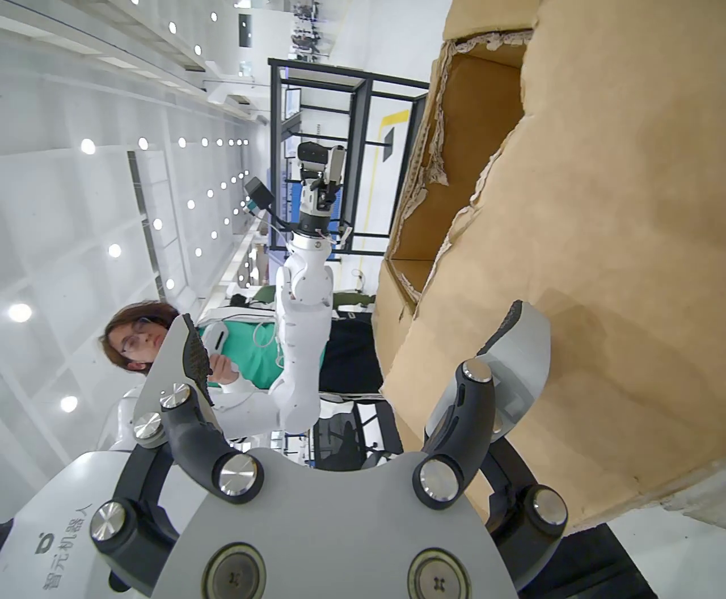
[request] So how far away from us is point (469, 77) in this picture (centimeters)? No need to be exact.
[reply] about 24 cm
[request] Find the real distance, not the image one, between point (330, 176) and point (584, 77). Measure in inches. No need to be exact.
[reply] about 13 in
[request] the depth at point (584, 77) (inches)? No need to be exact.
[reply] about 5 in
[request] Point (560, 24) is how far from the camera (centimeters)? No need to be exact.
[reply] about 12 cm
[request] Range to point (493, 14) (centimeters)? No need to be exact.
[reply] about 16 cm
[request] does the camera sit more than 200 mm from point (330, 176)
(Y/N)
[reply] Y
